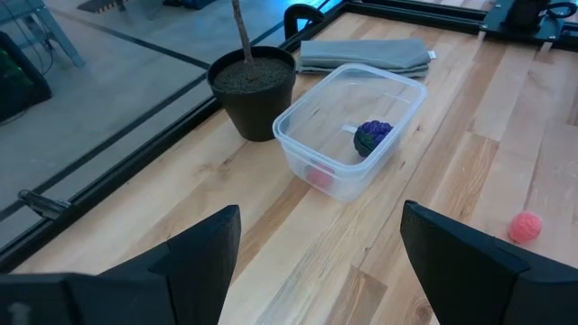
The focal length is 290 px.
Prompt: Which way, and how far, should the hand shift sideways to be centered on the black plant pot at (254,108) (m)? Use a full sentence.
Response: To be in line with the black plant pot at (254,108), the fingertips should slide 0.060 m left.

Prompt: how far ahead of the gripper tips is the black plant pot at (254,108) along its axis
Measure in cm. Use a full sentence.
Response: The approach-axis offset between the TCP and the black plant pot at (254,108) is 28.2 cm.

